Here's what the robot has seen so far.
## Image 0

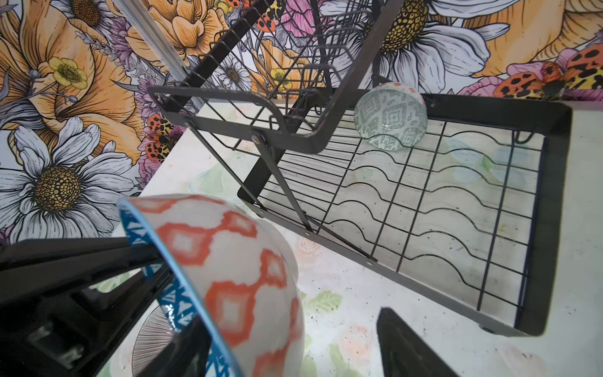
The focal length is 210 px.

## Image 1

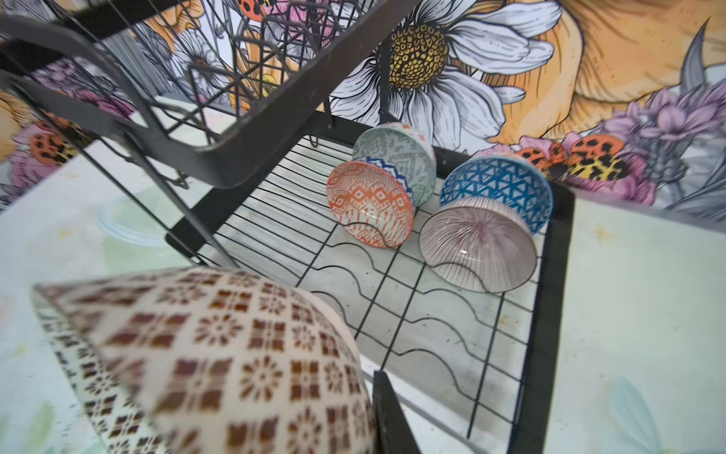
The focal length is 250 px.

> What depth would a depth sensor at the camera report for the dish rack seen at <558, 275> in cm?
about 25.5 cm
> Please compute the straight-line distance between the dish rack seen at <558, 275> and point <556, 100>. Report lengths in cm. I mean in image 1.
about 22.6 cm
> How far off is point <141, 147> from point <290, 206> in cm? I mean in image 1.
about 28.0 cm
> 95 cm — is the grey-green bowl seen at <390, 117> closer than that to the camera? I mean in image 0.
yes
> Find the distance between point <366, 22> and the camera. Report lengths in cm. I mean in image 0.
about 37.9 cm
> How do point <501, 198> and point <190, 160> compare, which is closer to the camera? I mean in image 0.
point <501, 198>
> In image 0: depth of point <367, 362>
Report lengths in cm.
about 27.3 cm
